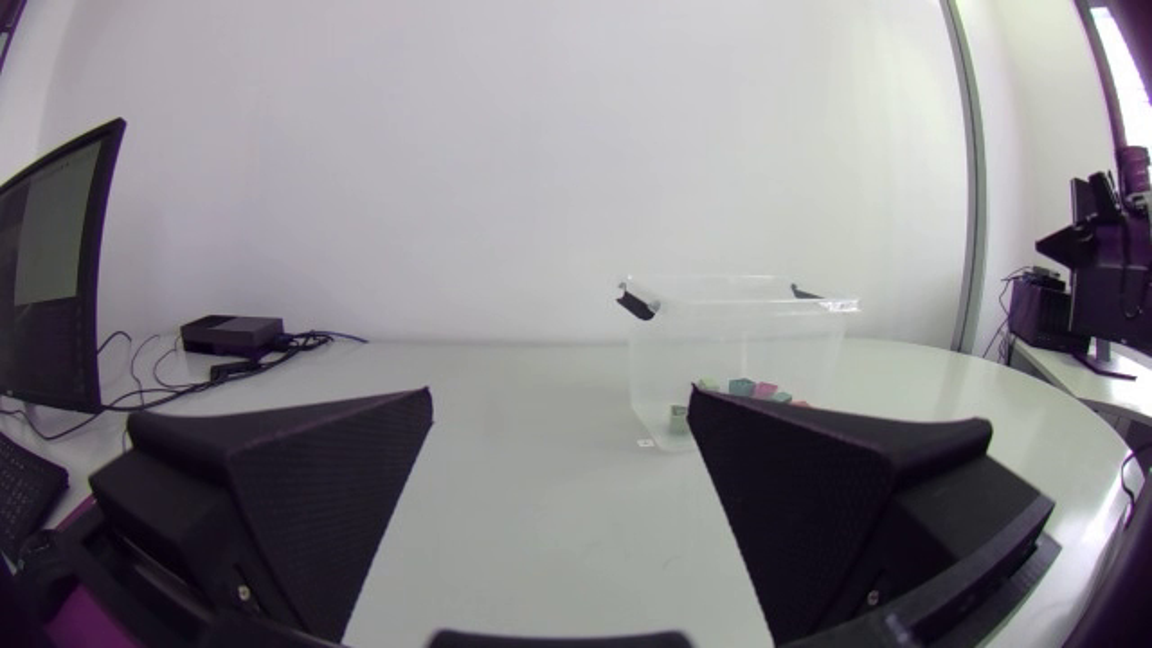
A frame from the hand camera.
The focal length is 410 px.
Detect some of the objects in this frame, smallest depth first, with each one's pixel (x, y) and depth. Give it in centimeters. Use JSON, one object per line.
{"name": "clear plastic bin", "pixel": [744, 335], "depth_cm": 38.9}
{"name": "small colored block", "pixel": [742, 386], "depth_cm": 40.5}

